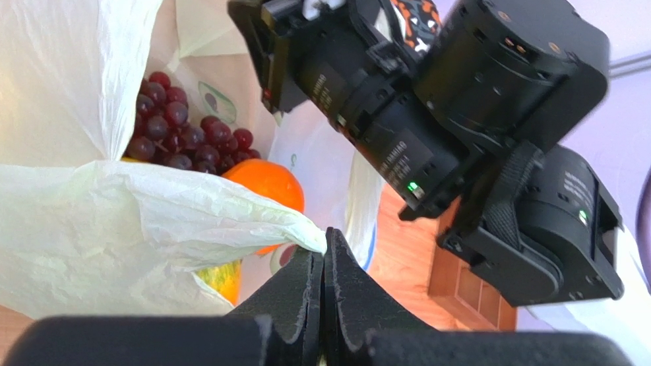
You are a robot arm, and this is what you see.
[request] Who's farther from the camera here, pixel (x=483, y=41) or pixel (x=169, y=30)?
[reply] pixel (x=169, y=30)
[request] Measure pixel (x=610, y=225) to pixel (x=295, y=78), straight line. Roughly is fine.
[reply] 192 mm
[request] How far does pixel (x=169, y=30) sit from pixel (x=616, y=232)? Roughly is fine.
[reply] 397 mm
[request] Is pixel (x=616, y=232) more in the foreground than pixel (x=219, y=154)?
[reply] yep
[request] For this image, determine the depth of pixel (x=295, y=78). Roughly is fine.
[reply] 253 mm
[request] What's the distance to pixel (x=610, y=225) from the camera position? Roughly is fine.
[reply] 228 mm
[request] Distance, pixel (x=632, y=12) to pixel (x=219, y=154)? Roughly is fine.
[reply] 838 mm
